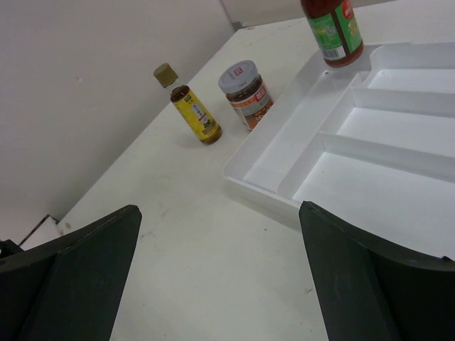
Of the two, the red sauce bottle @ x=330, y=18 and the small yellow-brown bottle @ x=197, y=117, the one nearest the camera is the red sauce bottle.
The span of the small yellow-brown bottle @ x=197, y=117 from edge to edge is 1.4 inches.
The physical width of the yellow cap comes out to 1.1 inches.
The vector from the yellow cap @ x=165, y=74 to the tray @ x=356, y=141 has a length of 11.0 inches.
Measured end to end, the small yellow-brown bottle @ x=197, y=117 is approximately 6.0 inches.
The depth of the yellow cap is 16.2 inches.
